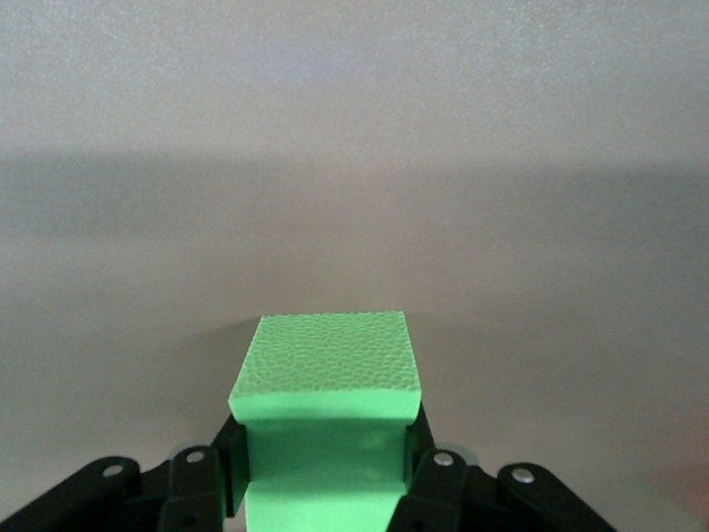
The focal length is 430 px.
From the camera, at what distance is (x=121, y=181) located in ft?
0.526

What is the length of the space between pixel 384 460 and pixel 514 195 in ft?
0.353

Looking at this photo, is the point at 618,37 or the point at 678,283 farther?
the point at 678,283

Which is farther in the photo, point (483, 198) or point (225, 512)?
point (483, 198)

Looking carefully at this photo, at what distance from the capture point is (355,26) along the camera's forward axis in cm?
14.4

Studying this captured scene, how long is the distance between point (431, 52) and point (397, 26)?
15 mm

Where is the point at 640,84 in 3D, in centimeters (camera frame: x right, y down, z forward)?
(10.1, -6.7, 15.2)

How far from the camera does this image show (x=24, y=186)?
6.31 inches

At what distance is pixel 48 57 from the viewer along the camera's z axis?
0.476 ft

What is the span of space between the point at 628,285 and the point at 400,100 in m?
0.123

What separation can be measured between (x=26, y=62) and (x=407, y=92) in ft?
0.430

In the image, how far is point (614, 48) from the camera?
0.148m

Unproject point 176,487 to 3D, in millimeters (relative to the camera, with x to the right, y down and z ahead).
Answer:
(-42, 50, 99)

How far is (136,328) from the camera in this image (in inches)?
7.17

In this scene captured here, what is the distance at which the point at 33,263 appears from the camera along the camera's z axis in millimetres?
171

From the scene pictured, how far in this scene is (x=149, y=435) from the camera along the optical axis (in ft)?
0.664
